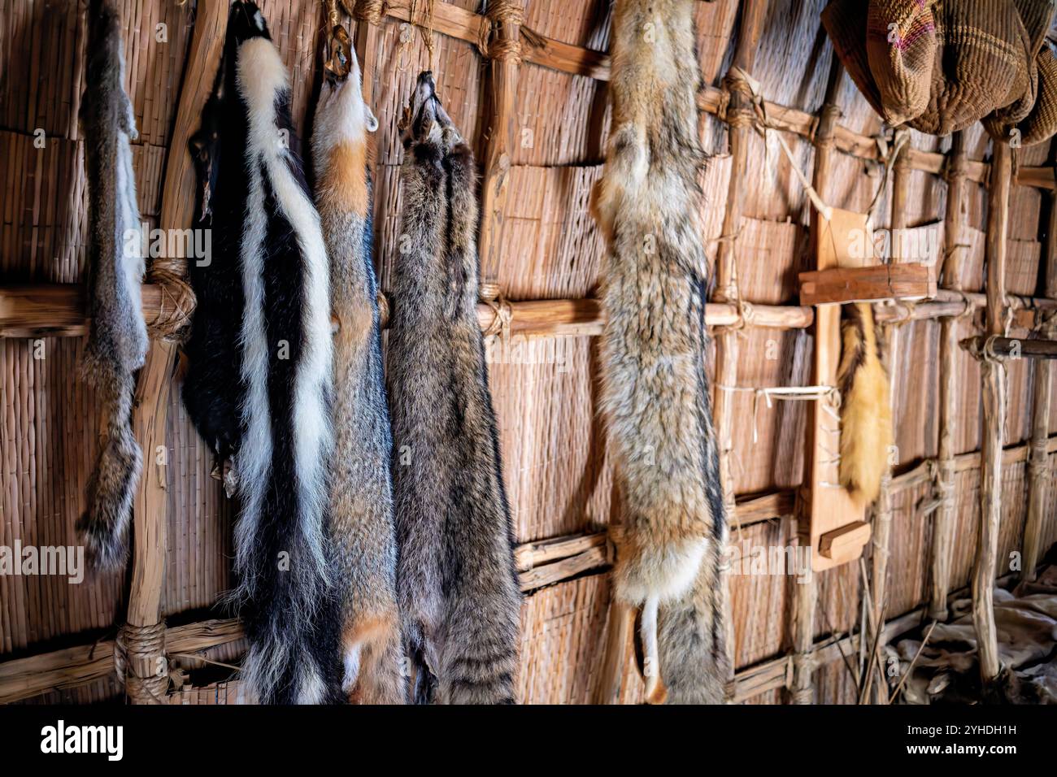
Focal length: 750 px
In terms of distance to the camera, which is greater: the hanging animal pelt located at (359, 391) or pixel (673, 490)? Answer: Of the hanging animal pelt located at (359, 391) and pixel (673, 490), the one sitting further away is pixel (673, 490).
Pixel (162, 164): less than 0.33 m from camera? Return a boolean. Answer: False
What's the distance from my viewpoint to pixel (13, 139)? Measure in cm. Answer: The camera sees pixel (13, 139) at a depth of 72.5 cm.
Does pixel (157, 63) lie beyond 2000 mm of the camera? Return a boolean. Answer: False
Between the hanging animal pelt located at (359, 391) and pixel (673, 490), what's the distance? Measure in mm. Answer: Between the hanging animal pelt located at (359, 391) and pixel (673, 490), the distance is 417 mm.
